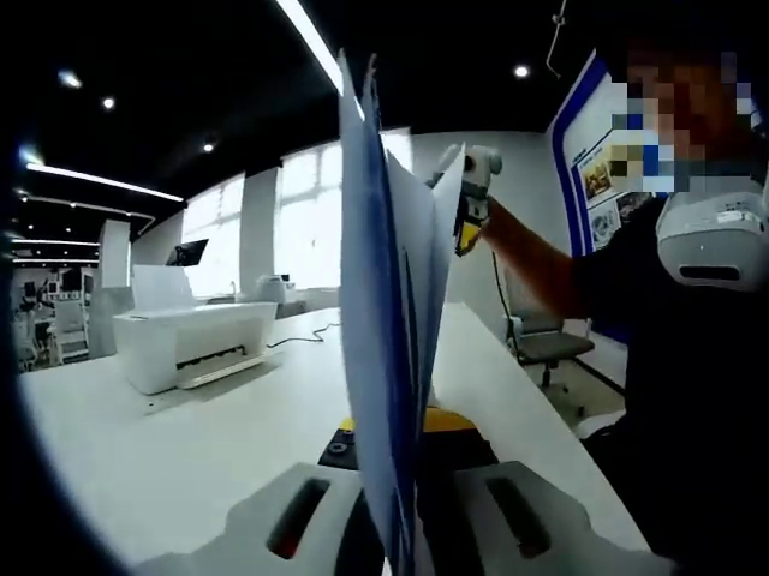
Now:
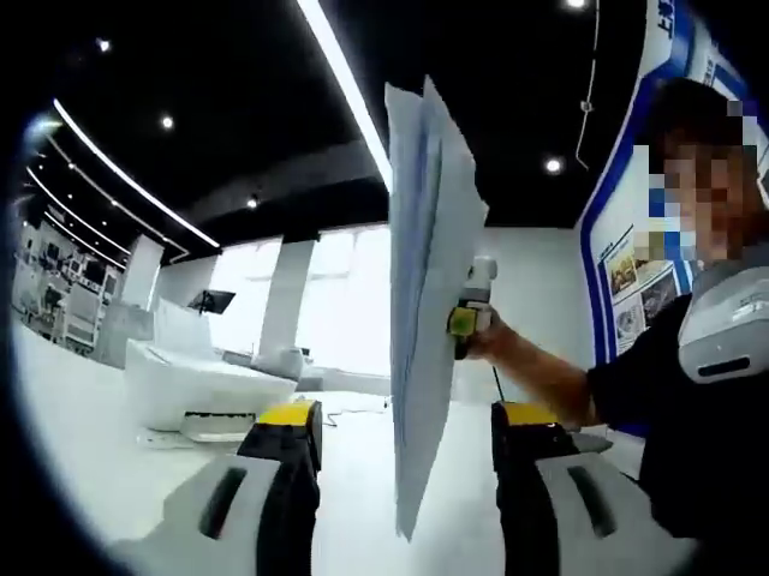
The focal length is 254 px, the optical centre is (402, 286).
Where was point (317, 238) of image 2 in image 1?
[280, 164]
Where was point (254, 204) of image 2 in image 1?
[210, 147]
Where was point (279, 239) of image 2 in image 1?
[241, 175]
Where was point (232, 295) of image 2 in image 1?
[205, 242]
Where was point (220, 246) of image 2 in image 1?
[184, 199]
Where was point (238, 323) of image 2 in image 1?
[215, 268]
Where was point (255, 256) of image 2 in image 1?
[220, 198]
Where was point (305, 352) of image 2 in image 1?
[285, 278]
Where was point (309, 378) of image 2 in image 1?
[292, 303]
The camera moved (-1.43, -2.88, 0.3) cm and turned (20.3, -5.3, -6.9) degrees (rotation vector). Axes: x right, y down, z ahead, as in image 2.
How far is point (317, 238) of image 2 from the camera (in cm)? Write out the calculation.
Match in image 1: (280, 164)
Lens distortion: too large to triangulate
Depth: about 329.8 cm
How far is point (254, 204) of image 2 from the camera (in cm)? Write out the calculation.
Match in image 1: (210, 147)
Lens distortion: too large to triangulate
Depth: about 253.6 cm
